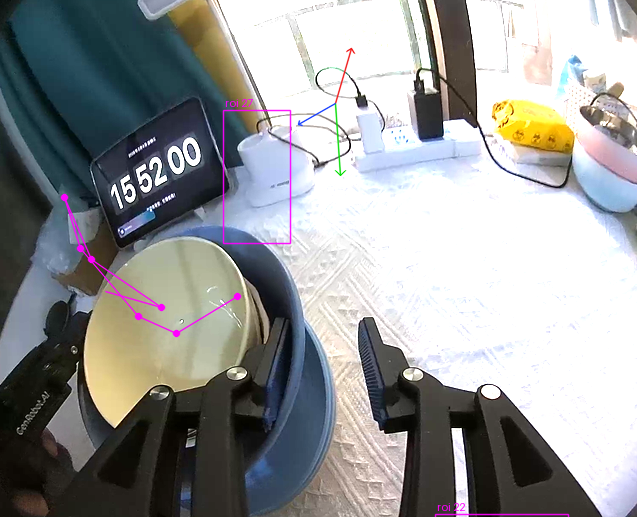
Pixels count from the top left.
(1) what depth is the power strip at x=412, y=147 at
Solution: approximately 12 inches
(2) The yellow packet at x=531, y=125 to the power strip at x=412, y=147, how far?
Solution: approximately 7 inches
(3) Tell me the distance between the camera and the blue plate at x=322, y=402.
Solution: approximately 6 inches
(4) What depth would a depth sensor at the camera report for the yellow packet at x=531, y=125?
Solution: approximately 9 inches
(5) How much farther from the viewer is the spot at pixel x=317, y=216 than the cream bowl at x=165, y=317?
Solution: approximately 6 inches
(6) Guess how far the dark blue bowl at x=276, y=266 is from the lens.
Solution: approximately 5 inches
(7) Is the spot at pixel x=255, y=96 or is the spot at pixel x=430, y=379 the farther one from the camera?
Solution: the spot at pixel x=255, y=96
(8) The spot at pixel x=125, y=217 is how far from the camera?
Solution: approximately 14 inches
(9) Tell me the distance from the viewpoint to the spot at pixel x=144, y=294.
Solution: approximately 6 inches
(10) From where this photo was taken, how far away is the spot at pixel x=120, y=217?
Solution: approximately 14 inches
